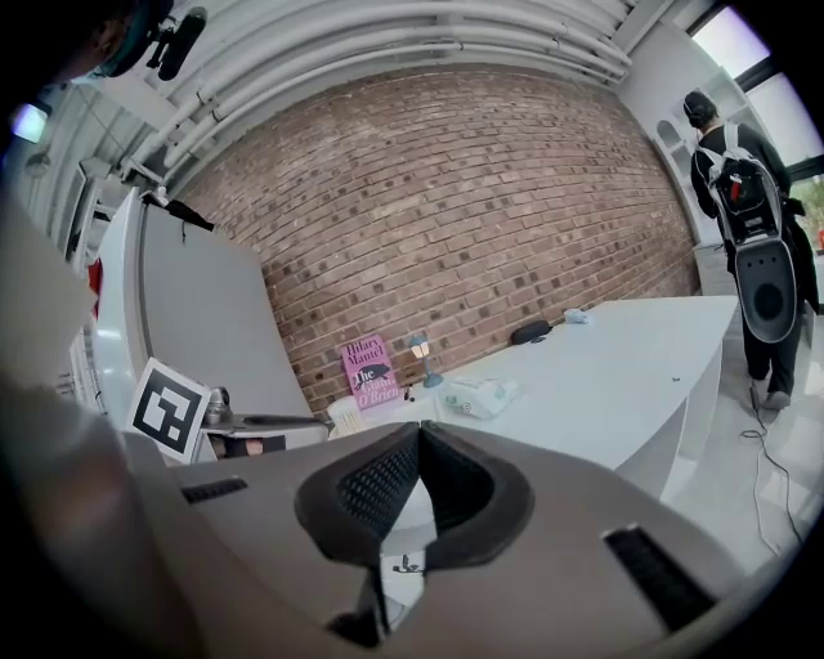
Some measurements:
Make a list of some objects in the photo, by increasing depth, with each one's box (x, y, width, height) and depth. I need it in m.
blue lantern lamp: [408, 335, 35, 54]; 0.645 m
pink book: [340, 335, 60, 74]; 0.679 m
black case: [510, 320, 41, 25]; 0.693 m

